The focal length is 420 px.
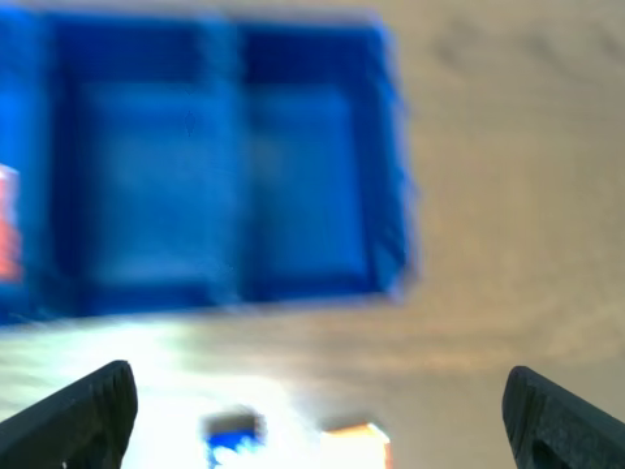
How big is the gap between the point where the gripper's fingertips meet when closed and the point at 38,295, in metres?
0.184

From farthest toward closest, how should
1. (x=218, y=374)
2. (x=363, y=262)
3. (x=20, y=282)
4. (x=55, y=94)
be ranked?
(x=363, y=262)
(x=218, y=374)
(x=55, y=94)
(x=20, y=282)

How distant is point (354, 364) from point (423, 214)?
125mm

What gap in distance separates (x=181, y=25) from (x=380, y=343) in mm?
241

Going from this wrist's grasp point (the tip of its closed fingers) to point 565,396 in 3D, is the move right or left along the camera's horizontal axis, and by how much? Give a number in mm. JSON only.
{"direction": "right", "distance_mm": 46}

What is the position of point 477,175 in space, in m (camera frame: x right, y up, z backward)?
(0.135, 0.049, -0.346)

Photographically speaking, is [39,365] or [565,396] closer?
[565,396]

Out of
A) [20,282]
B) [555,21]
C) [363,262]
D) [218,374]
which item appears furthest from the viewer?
[555,21]

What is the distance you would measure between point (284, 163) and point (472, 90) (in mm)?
179

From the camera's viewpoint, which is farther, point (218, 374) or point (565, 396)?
point (218, 374)

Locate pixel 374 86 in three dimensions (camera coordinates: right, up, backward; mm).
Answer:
(37, 89, -254)

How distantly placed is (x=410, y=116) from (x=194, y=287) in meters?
0.214

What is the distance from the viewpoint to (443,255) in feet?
1.074

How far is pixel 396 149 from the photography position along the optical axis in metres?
0.245

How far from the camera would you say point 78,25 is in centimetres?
22.2

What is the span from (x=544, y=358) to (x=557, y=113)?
21.3cm

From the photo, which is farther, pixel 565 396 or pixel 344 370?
pixel 344 370

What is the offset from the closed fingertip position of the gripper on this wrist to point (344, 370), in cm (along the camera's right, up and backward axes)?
(2.3, -6.0, -20.0)

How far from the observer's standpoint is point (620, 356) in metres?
0.349

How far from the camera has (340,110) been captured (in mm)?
323

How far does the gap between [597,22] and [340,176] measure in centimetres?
31.0

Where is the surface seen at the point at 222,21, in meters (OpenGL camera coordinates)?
(-0.050, 0.119, -0.234)

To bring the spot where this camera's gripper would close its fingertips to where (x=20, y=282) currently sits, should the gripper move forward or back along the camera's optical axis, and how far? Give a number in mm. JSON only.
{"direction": "forward", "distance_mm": 110}

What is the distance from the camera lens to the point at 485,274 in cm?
33.3

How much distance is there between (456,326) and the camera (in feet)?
1.051

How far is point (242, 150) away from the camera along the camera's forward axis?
0.303m

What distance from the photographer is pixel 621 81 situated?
15.62 inches
